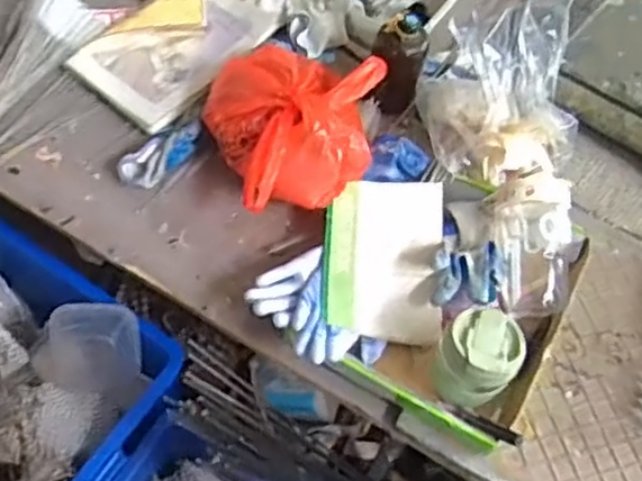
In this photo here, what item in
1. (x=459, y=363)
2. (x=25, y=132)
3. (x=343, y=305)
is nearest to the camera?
(x=459, y=363)

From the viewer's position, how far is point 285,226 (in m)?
0.948

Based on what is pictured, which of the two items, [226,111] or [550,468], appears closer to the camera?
[550,468]

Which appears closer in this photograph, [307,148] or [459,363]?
[459,363]

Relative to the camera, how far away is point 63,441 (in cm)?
90.6

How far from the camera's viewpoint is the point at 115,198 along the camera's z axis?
3.054 ft

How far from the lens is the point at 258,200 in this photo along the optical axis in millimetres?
860

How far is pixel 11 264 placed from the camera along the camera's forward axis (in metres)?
1.093

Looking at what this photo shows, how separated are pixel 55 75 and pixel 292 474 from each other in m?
0.602

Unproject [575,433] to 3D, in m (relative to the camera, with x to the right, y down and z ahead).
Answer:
(0.278, 0.211, 0.833)

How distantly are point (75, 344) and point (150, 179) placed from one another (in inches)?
9.88

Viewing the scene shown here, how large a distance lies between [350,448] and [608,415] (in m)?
0.393

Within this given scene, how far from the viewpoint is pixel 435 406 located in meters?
0.787

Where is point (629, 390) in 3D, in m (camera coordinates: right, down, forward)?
(0.344, 0.168, 0.853)

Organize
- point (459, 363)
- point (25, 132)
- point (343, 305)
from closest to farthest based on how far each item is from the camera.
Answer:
point (459, 363), point (343, 305), point (25, 132)

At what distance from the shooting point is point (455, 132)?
0.948 meters

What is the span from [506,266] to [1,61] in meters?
0.683

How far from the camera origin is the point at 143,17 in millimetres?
1042

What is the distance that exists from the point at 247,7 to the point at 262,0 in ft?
0.078

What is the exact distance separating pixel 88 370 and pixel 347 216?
41.9cm

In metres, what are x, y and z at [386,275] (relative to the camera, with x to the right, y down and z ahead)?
(0.074, 0.040, 0.861)

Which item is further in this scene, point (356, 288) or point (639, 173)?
point (639, 173)

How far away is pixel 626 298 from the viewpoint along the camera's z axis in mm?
930
